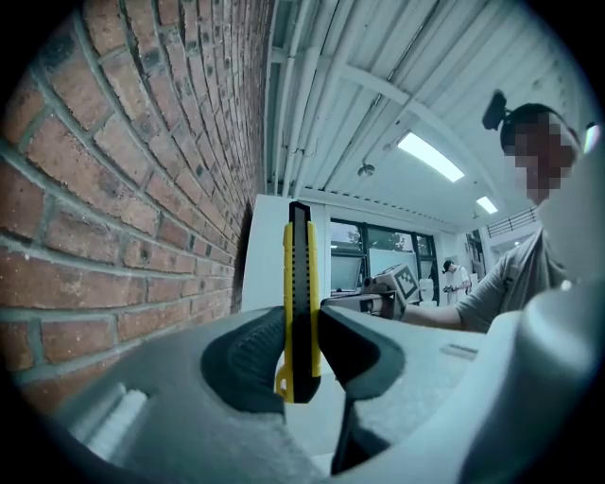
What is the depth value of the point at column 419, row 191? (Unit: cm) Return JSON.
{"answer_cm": 216.8}
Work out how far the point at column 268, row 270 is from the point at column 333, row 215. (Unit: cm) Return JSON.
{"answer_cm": 219.6}
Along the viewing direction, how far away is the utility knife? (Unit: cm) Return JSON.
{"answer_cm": 10.1}
